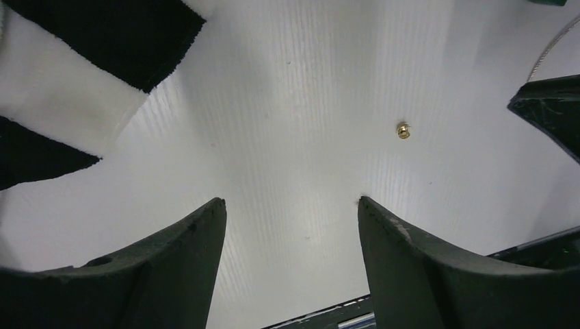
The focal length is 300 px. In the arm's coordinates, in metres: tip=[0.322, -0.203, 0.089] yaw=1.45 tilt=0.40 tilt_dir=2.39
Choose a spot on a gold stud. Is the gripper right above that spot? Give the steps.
Gold stud: at (403, 133)
Where the gripper would land: (264, 133)
Error right in the image ≈ 0.118 m
Error up in the image ≈ -0.016 m
Image right, in the arm's axes = (cos(yaw), sin(yaw)) = (cos(1.45), sin(1.45)) = (0.121, 0.993)
Image up, in the arm's axes = (-sin(yaw), cos(yaw)) = (-0.993, 0.121)
Move = error right × image right + error up × image up = 0.118 × (0.121, 0.993) + (-0.016) × (-0.993, 0.121) = (0.030, 0.115) m
Goal = tip + move = (0.322, -0.203) + (0.030, 0.115) = (0.352, -0.088) m
Distance to move = √(0.030² + 0.115²) = 0.119 m
Lined up (within 0.02 m)? 0.119 ≥ 0.02, so no
